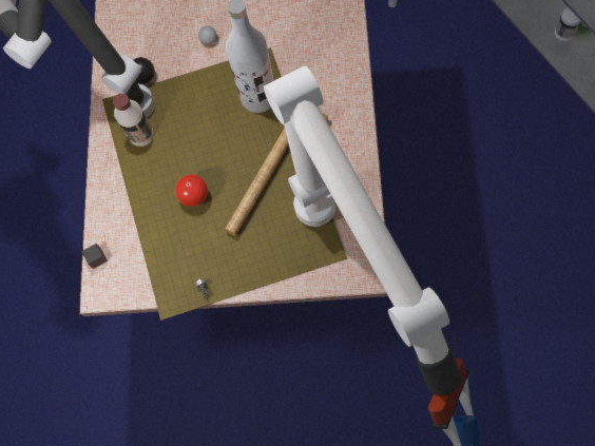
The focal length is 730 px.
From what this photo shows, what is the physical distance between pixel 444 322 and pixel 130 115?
74.2 centimetres

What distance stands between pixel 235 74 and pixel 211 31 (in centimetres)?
20.6

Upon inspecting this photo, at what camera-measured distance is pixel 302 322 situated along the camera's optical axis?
210.3 centimetres

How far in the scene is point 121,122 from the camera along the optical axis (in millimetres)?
1427

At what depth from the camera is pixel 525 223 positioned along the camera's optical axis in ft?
7.073

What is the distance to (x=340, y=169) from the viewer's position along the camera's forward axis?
1041 mm

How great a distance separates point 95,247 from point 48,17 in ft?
4.663

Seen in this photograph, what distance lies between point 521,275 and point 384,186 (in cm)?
48.7

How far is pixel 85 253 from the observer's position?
1.413 meters

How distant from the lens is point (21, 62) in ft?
4.186

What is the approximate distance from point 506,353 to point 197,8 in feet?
4.036

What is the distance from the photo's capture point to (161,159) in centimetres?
150.3

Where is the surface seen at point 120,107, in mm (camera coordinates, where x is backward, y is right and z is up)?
(-1390, -330, 217)

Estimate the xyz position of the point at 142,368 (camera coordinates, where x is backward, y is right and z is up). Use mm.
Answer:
(-2092, -440, -416)

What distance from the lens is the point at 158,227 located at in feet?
4.764

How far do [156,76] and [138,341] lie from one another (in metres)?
0.865

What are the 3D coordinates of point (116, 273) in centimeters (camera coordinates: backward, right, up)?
(-142.8, -35.0, -9.8)

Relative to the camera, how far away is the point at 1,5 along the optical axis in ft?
4.211
